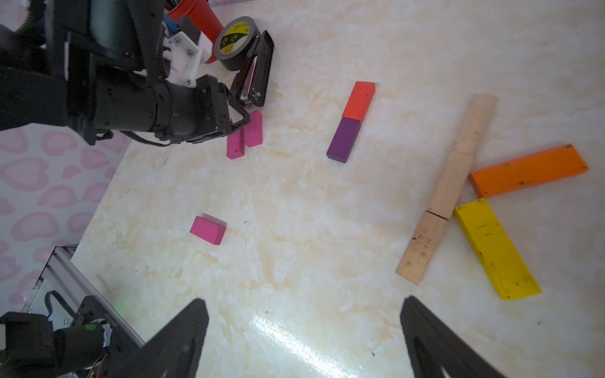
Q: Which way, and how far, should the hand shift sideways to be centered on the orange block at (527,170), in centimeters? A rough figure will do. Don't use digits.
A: right by twenty-four centimetres
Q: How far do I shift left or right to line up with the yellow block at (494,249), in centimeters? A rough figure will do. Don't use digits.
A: right by nineteen centimetres
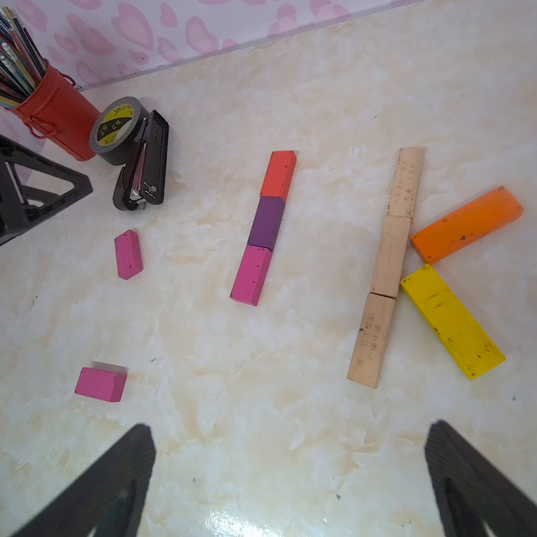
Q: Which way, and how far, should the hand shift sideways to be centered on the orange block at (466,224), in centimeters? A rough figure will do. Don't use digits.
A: right by sixteen centimetres
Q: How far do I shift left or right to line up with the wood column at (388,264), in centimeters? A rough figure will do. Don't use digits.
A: right by ten centimetres
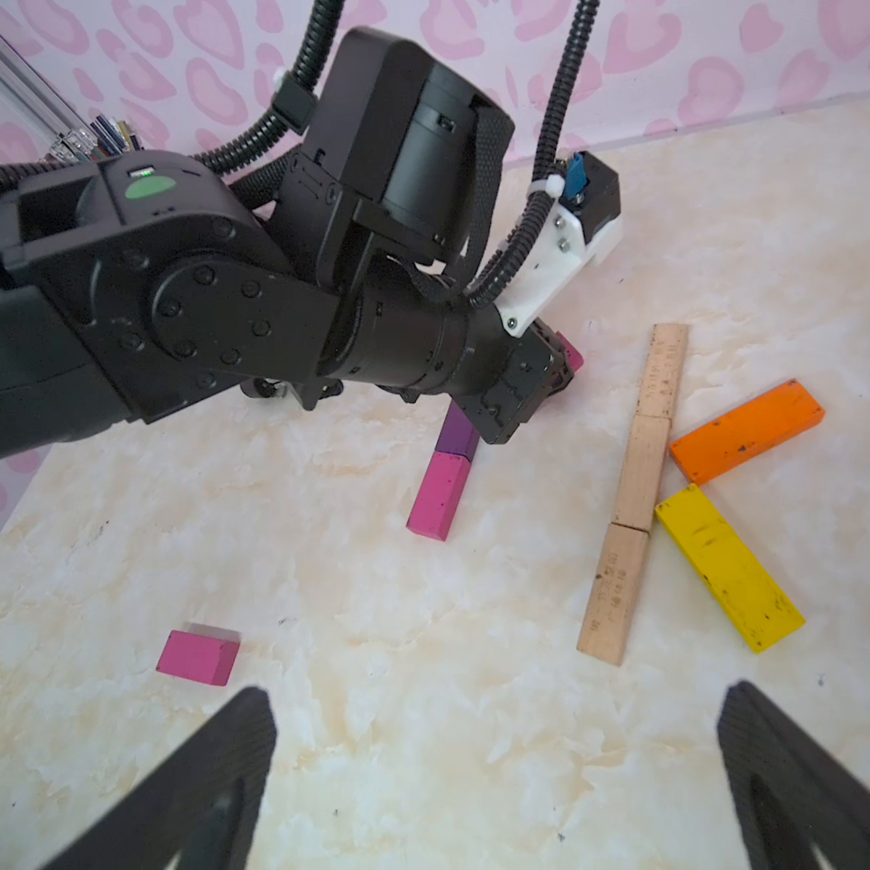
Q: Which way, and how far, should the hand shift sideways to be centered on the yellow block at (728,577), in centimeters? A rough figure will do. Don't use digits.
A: right by fourteen centimetres
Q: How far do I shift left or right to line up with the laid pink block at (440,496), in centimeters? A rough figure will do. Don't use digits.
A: left by four centimetres
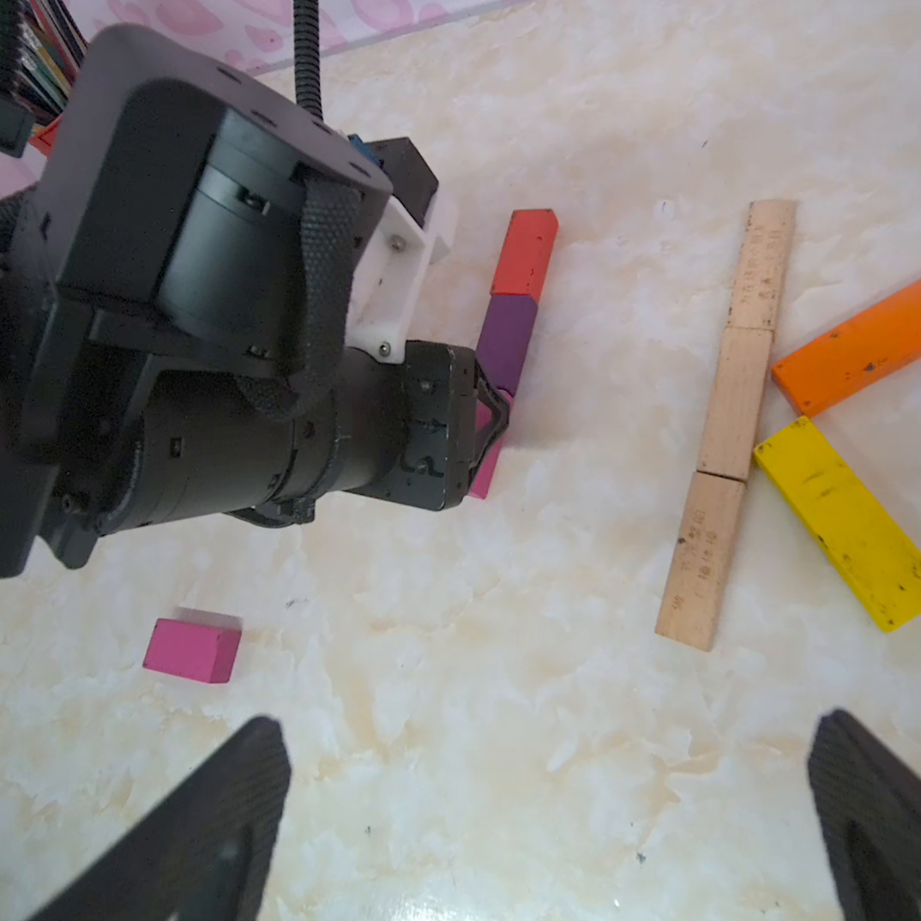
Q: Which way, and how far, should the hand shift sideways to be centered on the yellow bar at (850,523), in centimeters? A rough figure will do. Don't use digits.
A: right by fourteen centimetres
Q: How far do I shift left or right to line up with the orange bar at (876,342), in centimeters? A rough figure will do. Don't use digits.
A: right by sixteen centimetres
